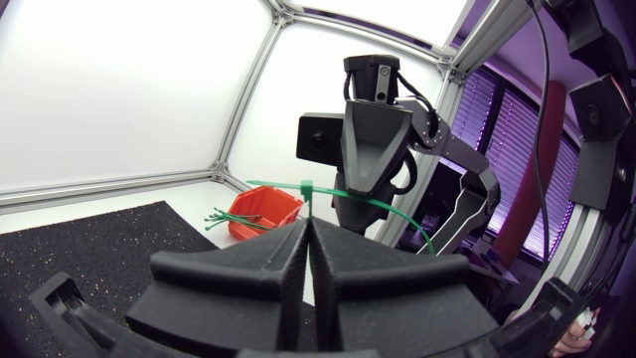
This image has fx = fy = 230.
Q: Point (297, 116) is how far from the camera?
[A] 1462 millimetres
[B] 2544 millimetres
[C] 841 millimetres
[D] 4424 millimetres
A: [C] 841 millimetres
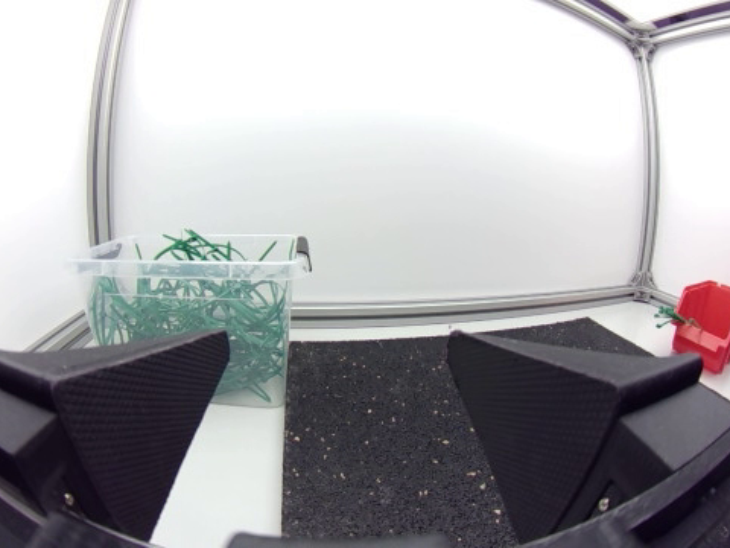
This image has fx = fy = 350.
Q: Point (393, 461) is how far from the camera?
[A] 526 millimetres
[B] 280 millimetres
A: [B] 280 millimetres
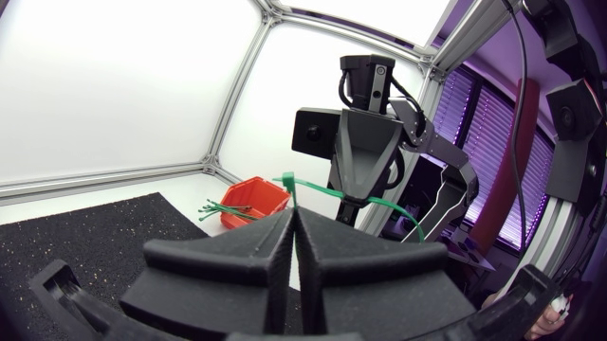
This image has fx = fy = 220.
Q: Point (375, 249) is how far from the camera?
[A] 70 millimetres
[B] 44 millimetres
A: [B] 44 millimetres
